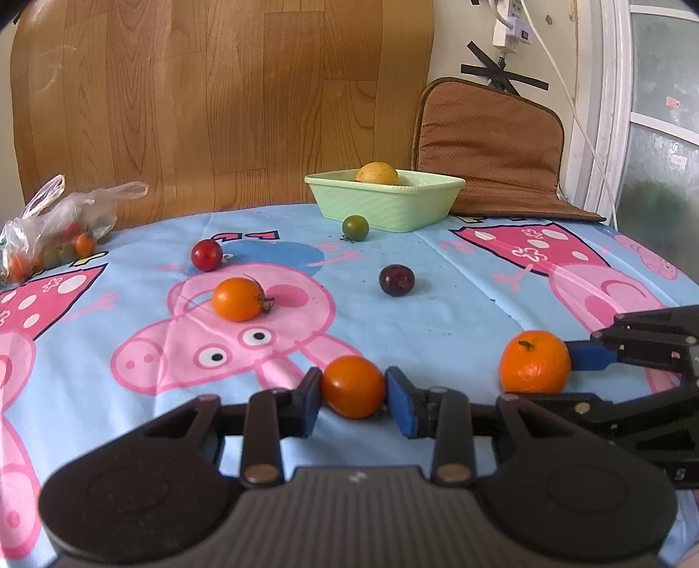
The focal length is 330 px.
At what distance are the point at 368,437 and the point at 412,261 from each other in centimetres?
18.8

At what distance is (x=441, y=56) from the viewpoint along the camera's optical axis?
440 millimetres

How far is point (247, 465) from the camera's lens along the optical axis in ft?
0.199

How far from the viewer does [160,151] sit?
409 millimetres

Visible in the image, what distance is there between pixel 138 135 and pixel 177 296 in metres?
0.360

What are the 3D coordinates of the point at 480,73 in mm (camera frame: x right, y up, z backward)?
(229, 422, -465)

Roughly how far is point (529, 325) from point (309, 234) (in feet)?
0.791

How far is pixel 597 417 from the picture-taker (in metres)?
0.101

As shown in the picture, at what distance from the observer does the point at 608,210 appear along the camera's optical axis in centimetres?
54.4

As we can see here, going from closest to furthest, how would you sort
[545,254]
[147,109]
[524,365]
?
1. [524,365]
2. [545,254]
3. [147,109]

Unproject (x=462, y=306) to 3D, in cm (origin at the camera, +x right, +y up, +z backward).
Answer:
(7.8, -0.4, -23.3)

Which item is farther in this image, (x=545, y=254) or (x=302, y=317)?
(x=545, y=254)

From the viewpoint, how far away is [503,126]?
20.28 inches

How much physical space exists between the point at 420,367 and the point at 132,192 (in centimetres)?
48.4

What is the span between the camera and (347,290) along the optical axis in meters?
0.249

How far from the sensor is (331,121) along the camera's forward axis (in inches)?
18.27

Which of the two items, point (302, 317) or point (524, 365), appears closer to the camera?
point (524, 365)

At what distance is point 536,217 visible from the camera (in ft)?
1.471

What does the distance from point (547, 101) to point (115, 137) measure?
0.840 m

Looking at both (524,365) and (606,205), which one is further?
(606,205)

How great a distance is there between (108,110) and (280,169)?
1.070ft

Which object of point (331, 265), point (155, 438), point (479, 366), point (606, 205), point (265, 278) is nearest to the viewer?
point (155, 438)

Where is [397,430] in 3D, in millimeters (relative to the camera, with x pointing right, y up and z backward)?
(19, -61, -144)
